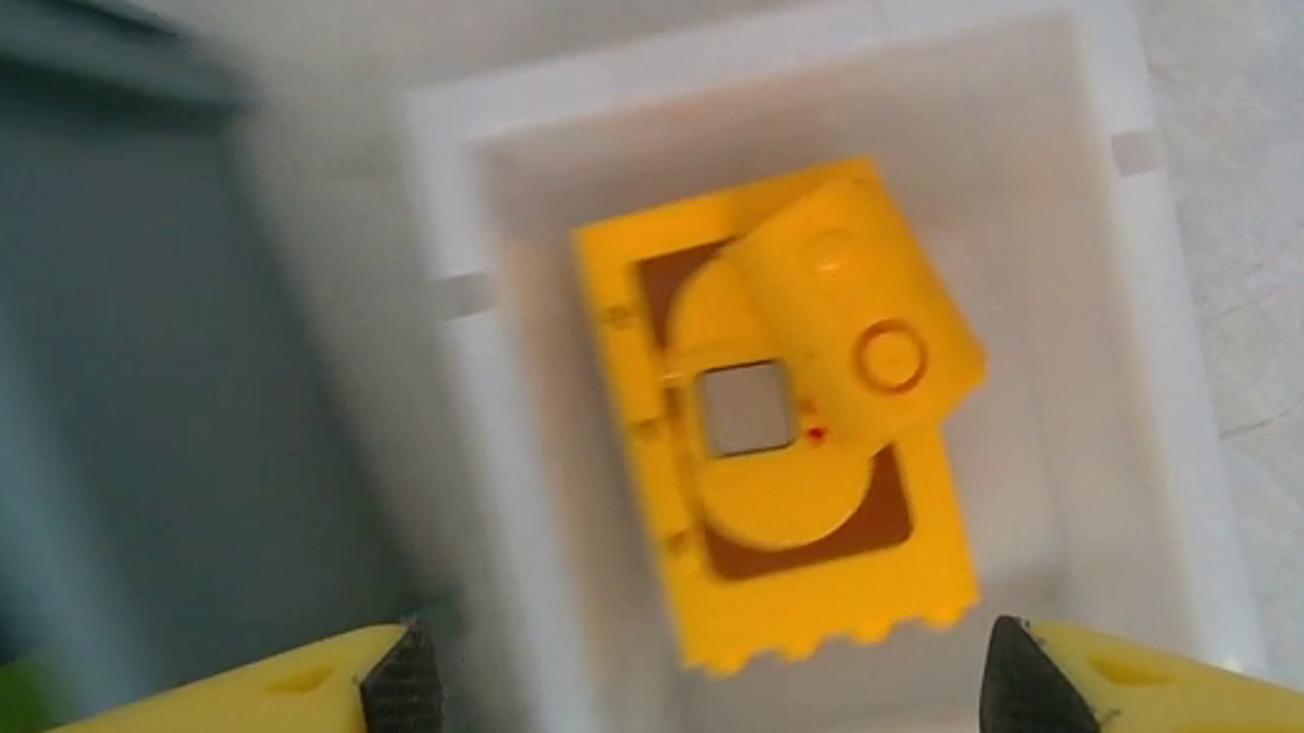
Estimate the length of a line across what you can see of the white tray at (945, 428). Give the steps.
Actual span: about 12.0 cm
Opposite edges: (487, 530), (1200, 372)
Apparent span = sqrt((1200 - 487)^2 + (530 - 372)^2) = 730 px
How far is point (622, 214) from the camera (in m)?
0.214
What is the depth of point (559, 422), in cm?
18.1
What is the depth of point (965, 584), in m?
0.207
